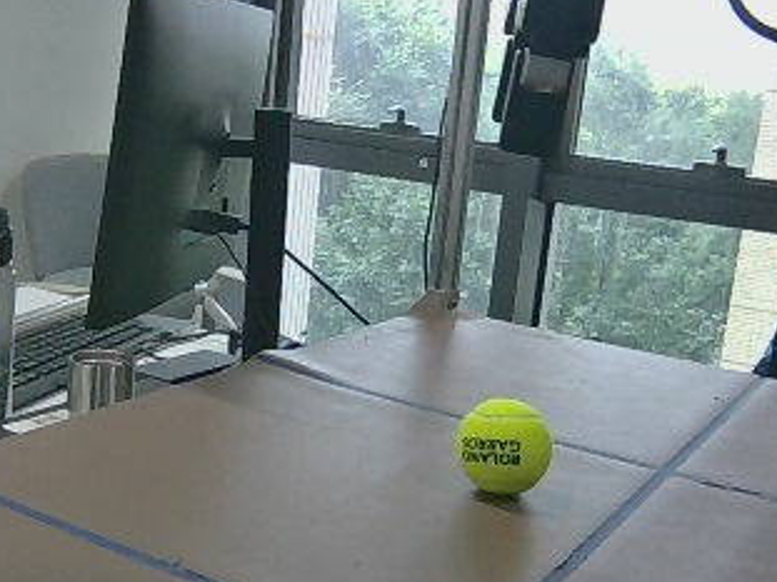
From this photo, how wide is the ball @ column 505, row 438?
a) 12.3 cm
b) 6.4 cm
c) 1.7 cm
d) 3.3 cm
b
